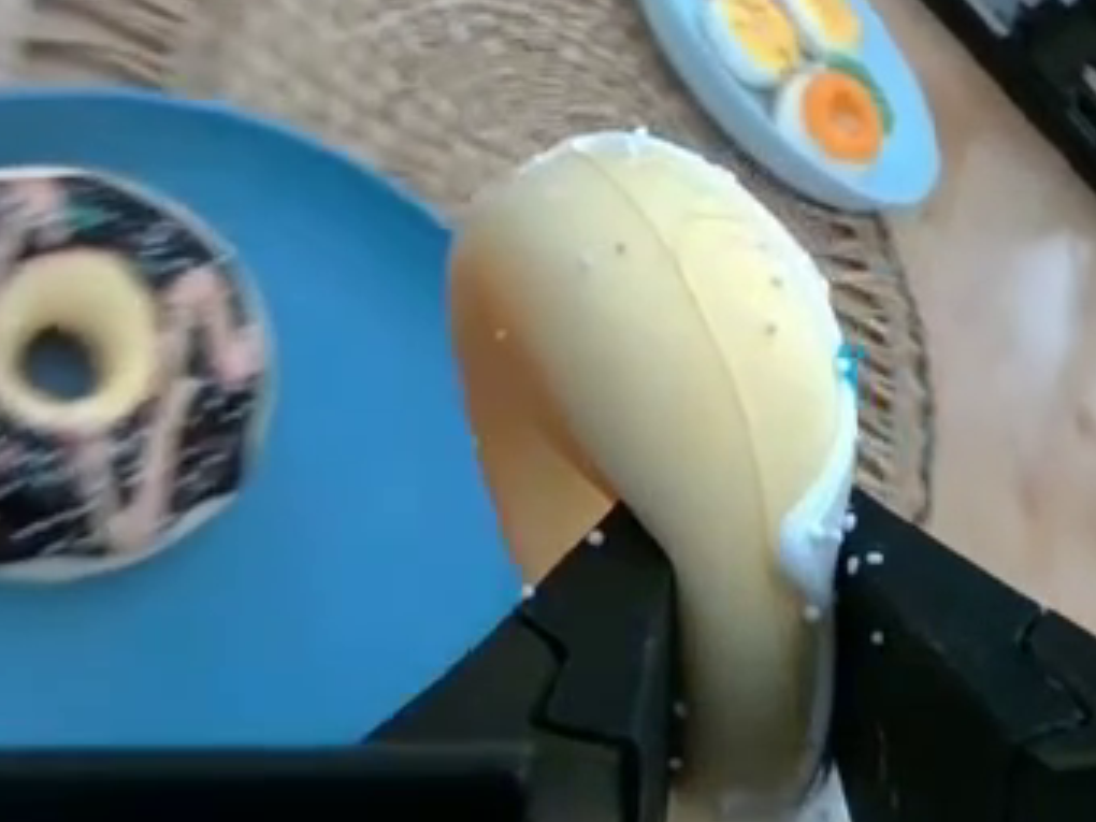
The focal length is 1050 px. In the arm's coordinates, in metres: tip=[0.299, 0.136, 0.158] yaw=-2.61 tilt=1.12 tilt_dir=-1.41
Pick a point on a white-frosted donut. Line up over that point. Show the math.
White-frosted donut: at (659, 388)
Going straight down, the gripper lands at: (730, 512)
Offset right in the image: about -0.022 m
Offset up in the image: about -0.002 m
Image right, in the arm's axes = (cos(yaw), sin(yaw)) = (cos(-2.61), sin(-2.61)) = (-0.862, -0.507)
Image up, in the arm's axes = (-sin(yaw), cos(yaw)) = (0.507, -0.862)
Move = offset right * image right + offset up * image up = -0.022 * (-0.862, -0.507) + (-0.002) * (0.507, -0.862) = (0.018, 0.013) m
Goal = tip + move = (0.299, 0.136) + (0.018, 0.013) = (0.317, 0.149) m
Length of the move = sqrt(0.018^2 + 0.013^2) = 0.022 m
Already lined up (within 0.02 m)? 0.022 >= 0.02, so no
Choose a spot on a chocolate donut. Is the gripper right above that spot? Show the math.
Chocolate donut: at (30, 369)
Going straight down, the gripper lands at: (730, 512)
Offset right in the image: about -0.064 m
Offset up in the image: about 0.063 m
Image right, in the arm's axes = (cos(yaw), sin(yaw)) = (cos(-2.61), sin(-2.61)) = (-0.862, -0.507)
Image up, in the arm's axes = (-sin(yaw), cos(yaw)) = (0.507, -0.862)
Move = offset right * image right + offset up * image up = -0.064 * (-0.862, -0.507) + 0.063 * (0.507, -0.862) = (0.087, -0.022) m
Goal = tip + move = (0.299, 0.136) + (0.087, -0.022) = (0.386, 0.114) m
Length of the move = sqrt(0.087^2 + (-0.022)^2) = 0.090 m
Lined up (within 0.02 m)? 0.090 >= 0.02, so no
